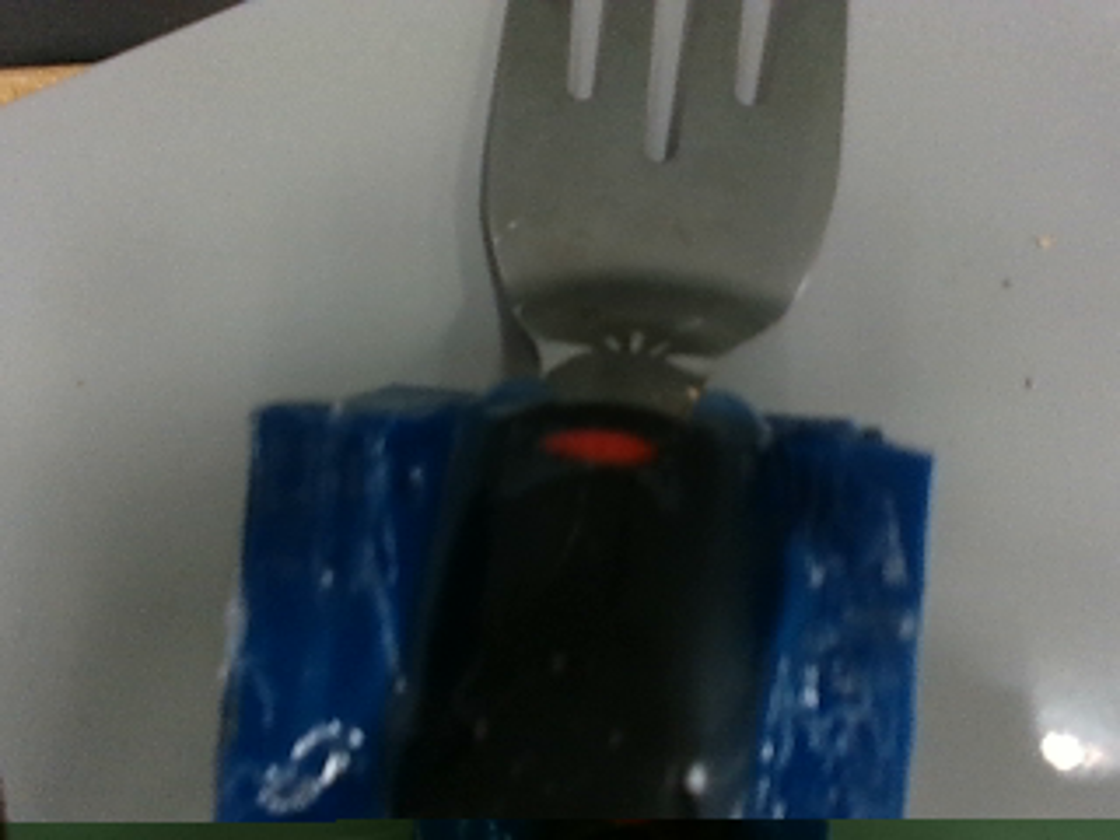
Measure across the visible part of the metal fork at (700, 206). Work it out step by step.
Actual span ~ 4.2 cm
Edges: (484, 206), (831, 206)
Apparent span = 831 - 484 = 347 px
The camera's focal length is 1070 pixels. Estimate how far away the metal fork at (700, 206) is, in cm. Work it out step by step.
Distance = focal length * actual span / apparent span = 1070 * 4.2 / 347 = 13.0 cm
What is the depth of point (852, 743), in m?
0.074
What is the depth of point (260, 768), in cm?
7.7
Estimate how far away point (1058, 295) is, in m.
0.125
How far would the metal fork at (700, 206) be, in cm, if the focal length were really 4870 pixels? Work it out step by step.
Distance = focal length * actual span / apparent span = 4870 * 4.2 / 347 = 58.9 cm
